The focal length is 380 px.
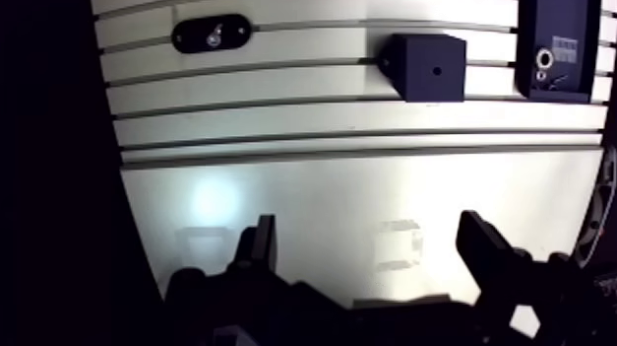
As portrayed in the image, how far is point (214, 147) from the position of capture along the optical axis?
1.716 ft

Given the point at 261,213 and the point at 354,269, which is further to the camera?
the point at 354,269

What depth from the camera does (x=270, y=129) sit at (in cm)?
51.1

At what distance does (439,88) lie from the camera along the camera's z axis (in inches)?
16.31

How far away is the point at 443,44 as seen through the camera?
0.392 metres

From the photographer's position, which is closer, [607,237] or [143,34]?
[143,34]

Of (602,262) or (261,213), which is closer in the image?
(261,213)

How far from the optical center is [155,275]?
1.997ft

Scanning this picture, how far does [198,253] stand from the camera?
0.589 meters

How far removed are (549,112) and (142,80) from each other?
0.609m

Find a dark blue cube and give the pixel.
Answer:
[430,66]

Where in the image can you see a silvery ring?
(544, 59)

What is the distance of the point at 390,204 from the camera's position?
1.817 ft

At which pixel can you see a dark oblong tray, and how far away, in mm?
(561, 15), 422 mm

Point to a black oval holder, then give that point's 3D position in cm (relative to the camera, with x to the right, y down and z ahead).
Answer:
(213, 34), at (-10.9, -15.9, 40.5)

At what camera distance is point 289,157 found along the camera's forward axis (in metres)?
0.524

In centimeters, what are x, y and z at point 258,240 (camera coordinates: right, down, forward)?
(-1.9, 2.5, 14.1)

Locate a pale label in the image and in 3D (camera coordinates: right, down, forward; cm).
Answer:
[566,50], at (38.4, -18.2, 44.4)

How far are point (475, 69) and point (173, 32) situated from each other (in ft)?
1.329

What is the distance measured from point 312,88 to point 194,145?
7.32 inches

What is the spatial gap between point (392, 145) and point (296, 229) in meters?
0.189

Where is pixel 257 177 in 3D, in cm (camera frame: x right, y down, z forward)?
(-7.2, 0.7, 53.0)

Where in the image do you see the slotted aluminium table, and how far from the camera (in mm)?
[330,186], 540 mm
